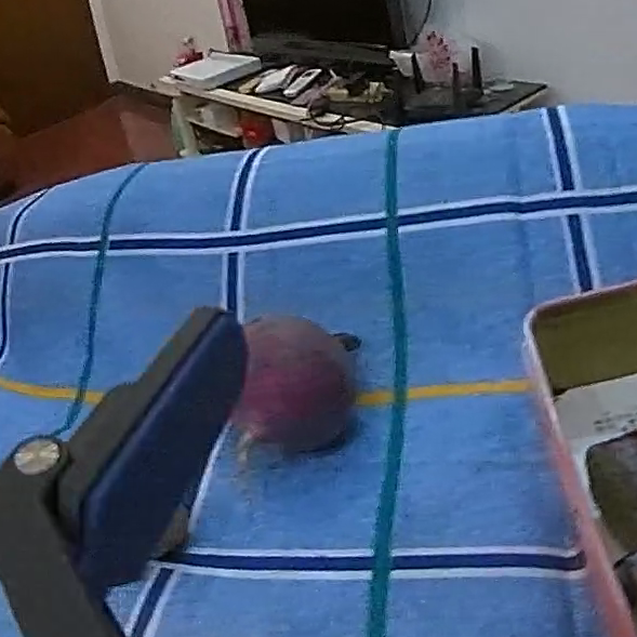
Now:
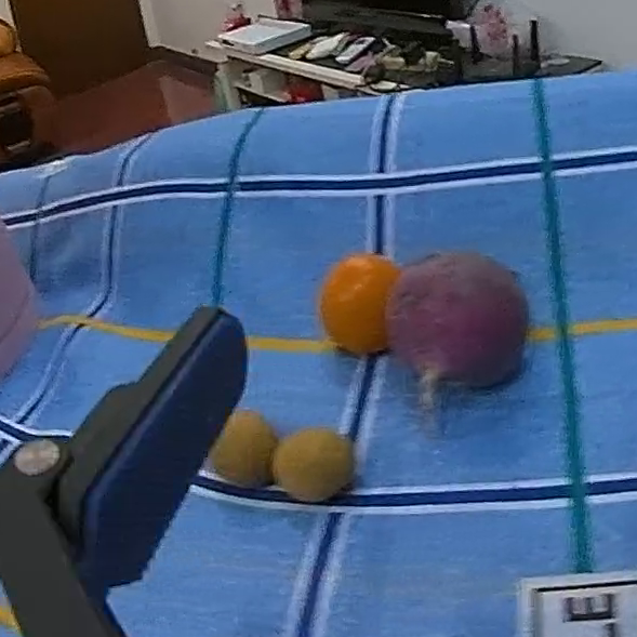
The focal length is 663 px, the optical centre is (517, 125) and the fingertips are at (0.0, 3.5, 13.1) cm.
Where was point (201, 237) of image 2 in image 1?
[80, 294]
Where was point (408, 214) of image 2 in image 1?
[258, 272]
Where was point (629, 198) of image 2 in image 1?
[476, 254]
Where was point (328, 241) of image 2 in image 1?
[186, 300]
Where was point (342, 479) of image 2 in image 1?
[177, 536]
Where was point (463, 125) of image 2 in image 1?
[316, 180]
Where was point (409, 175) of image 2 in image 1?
[260, 232]
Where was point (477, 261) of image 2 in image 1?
[297, 324]
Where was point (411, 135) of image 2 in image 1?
[266, 191]
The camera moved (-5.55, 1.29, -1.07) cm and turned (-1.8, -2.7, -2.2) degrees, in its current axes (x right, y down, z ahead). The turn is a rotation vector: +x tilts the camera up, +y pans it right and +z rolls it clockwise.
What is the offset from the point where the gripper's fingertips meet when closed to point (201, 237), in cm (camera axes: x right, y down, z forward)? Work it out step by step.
In image 1: (80, 294)
Lens distortion: too large to triangulate
Depth ≈ 29.5 cm
Right of the camera ≈ -15.5 cm
Down from the camera ≈ 5.5 cm
Offset = (right, down, depth) − fingertips = (-15.5, 5.5, 29.5) − (0.0, 3.5, 13.1) = (-15.5, 2.0, 16.4) cm
Would the fingertips close on that exact spot? no
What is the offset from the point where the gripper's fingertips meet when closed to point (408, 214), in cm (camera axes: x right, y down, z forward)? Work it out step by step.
In image 1: (258, 272)
Lens distortion: too large to triangulate
Depth ≈ 29.5 cm
Right of the camera ≈ -5.0 cm
Down from the camera ≈ 4.0 cm
Offset = (right, down, depth) − fingertips = (-5.0, 4.0, 29.5) − (0.0, 3.5, 13.1) = (-5.0, 0.5, 16.4) cm
Would the fingertips close on that exact spot? no
